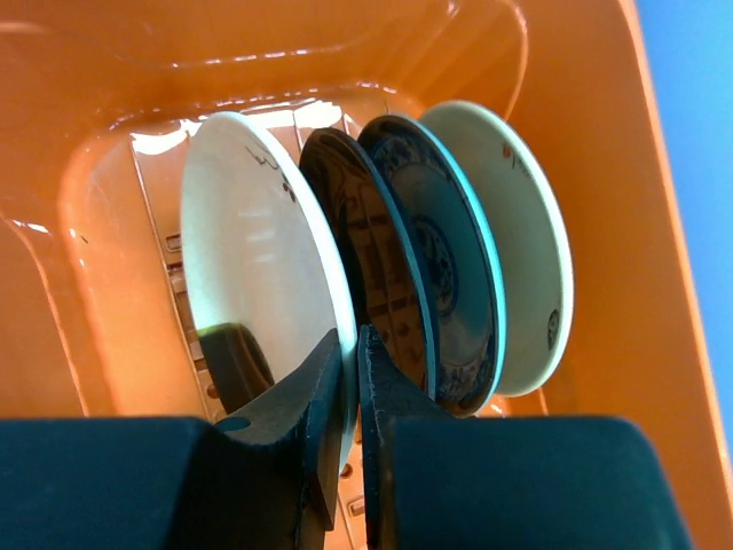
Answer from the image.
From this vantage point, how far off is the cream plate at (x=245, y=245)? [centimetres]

approximately 21.0 centimetres

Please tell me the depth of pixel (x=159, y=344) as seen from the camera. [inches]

approximately 10.1 inches

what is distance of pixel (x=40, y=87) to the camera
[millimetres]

approximately 183 millimetres

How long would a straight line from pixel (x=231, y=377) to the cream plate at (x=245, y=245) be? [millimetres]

approximately 68 millimetres

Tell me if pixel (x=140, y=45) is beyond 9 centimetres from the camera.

yep

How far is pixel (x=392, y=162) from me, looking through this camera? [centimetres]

approximately 21.5 centimetres

